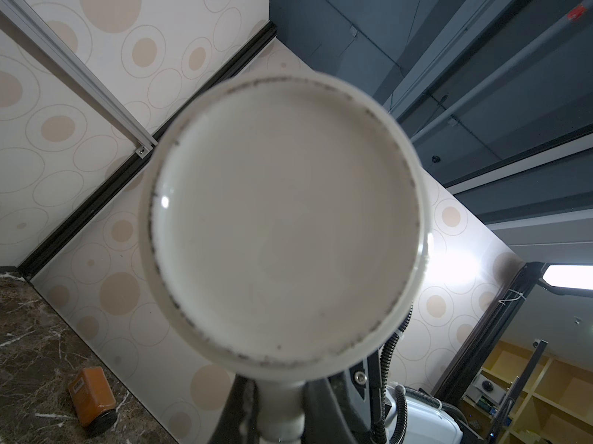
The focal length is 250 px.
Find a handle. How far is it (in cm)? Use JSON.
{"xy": [279, 415], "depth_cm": 6.6}
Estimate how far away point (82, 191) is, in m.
0.636
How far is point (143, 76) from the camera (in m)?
0.551
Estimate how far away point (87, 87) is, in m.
0.440
